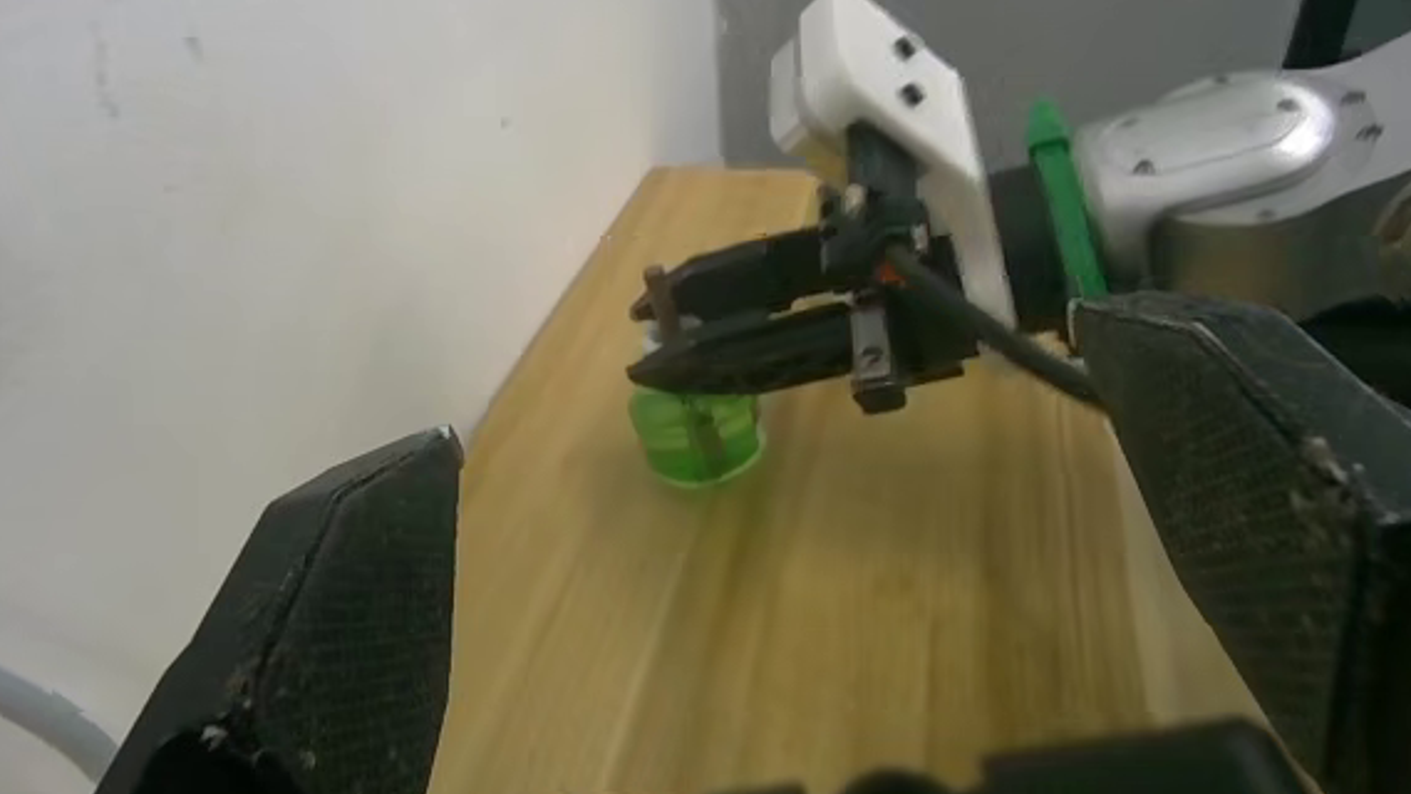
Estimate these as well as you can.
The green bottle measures 4.3 cm across.
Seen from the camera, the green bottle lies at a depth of 32.4 cm.
